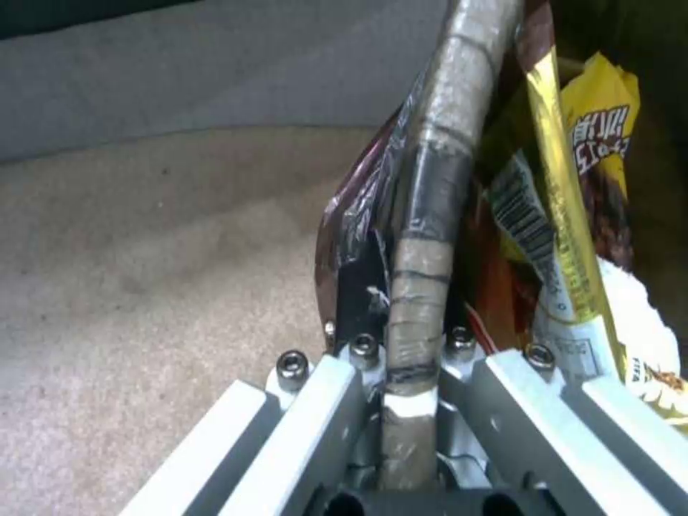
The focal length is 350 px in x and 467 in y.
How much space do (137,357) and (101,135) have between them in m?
0.259

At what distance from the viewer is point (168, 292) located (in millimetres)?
386

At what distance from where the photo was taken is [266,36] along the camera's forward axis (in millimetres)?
394

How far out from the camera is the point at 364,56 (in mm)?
402

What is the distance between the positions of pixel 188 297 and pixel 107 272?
10.4 cm

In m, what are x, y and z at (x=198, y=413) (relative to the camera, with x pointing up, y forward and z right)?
(-0.111, 0.333, -0.138)

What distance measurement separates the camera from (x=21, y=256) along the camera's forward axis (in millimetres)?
410

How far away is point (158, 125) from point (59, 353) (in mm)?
240

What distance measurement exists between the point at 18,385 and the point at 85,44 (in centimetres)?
28.3

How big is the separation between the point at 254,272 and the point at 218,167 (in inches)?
5.38

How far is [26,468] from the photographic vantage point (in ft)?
1.020

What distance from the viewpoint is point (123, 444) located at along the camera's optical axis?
0.318 metres

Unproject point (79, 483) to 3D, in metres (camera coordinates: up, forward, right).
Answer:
(-0.149, 0.304, -0.232)

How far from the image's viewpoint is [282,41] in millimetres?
397

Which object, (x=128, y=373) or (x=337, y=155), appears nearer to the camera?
(x=128, y=373)

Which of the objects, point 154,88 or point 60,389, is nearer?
point 60,389

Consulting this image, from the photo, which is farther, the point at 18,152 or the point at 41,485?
the point at 18,152

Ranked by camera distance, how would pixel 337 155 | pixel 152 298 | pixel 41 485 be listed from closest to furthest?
pixel 41 485, pixel 152 298, pixel 337 155

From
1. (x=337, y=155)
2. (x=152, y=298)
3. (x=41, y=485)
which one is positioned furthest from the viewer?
(x=337, y=155)

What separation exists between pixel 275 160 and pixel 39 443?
0.328m

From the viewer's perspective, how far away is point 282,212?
428mm

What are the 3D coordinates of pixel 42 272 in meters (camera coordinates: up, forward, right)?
(-0.012, 0.400, -0.347)

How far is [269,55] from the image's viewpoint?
1.340 feet
